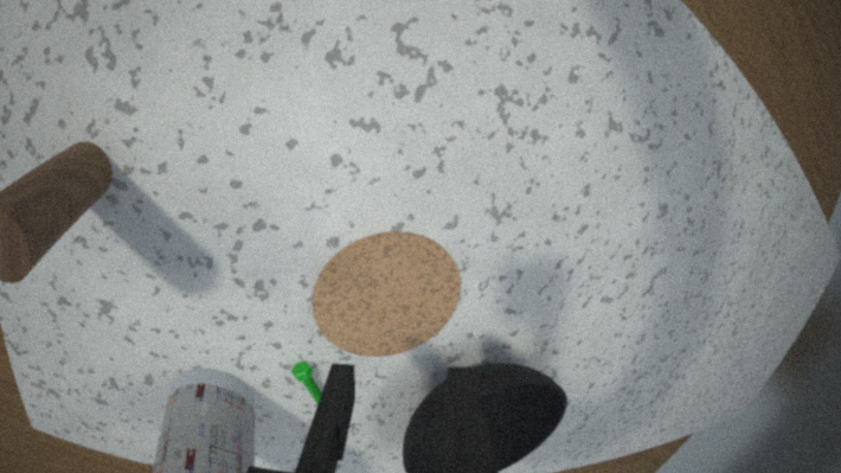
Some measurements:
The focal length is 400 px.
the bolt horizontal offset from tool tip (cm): 6.4 to the left
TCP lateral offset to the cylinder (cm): 13.7 to the left
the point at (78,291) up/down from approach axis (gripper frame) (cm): 1.2 up
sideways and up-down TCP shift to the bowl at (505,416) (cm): 9.5 to the right and 13.7 down
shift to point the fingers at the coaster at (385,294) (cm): 1.1 to the left and 0.5 up
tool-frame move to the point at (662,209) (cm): 21.5 to the right, 5.3 up and 14.4 forward
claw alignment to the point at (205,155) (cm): 10.1 to the left and 9.2 up
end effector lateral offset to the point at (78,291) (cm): 20.4 to the left
